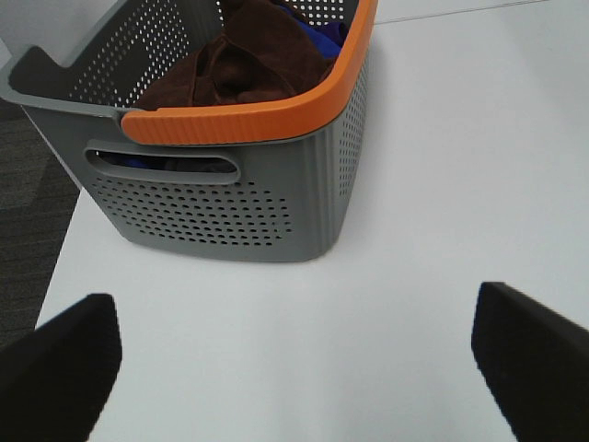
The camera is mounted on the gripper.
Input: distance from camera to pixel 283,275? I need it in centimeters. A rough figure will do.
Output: 42 centimeters.
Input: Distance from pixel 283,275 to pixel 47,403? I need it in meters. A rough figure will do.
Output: 0.34 meters.
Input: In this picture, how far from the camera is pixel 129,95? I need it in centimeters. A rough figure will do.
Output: 50 centimeters.
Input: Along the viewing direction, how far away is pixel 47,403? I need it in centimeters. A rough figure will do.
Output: 9 centimeters.
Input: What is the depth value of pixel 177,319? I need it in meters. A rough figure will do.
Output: 0.40 meters.
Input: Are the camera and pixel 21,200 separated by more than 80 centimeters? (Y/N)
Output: Y.
